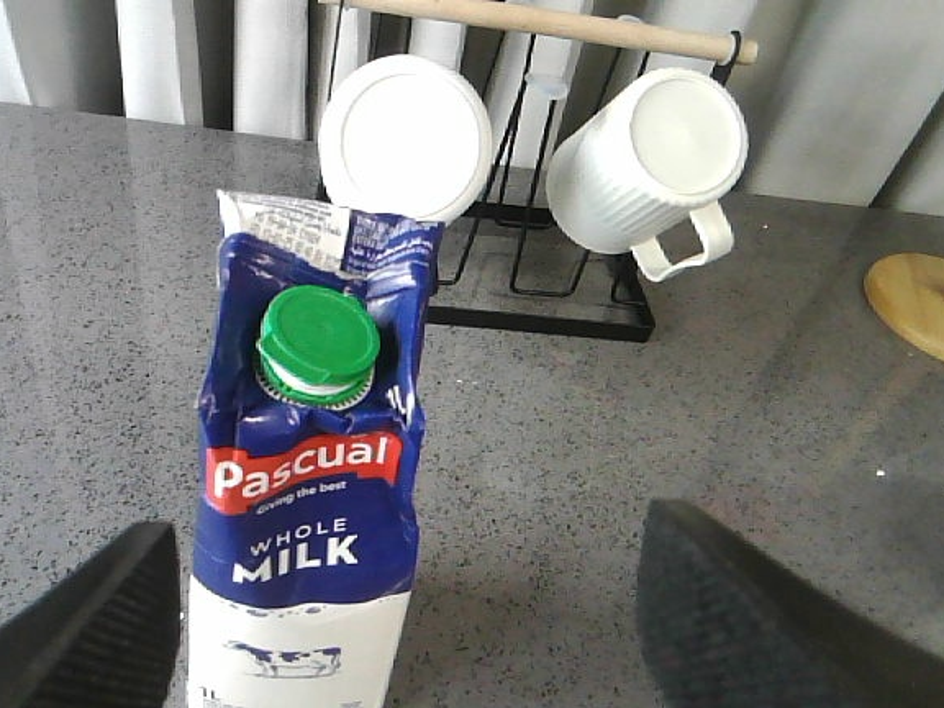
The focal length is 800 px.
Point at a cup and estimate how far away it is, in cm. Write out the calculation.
Location: (649, 164)
Endpoints: (587, 248), (741, 113)
Apparent size = sqrt((741 - 587)^2 + (248 - 113)^2) = 205 px
True size ≈ 11.4 cm
Distance from the camera = focal length * true size / apparent size = 800 * 11.4 / 205 = 44.5 cm
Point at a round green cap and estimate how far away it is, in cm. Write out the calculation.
Location: (318, 344)
Endpoints: (261, 328), (374, 363)
Apparent size = sqrt((374 - 261)^2 + (363 - 328)^2) = 118 px
True size ≈ 2.9 cm
Distance from the camera = focal length * true size / apparent size = 800 * 2.9 / 118 = 19.7 cm
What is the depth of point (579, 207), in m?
0.47
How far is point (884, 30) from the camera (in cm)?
61.2
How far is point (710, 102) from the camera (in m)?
0.42
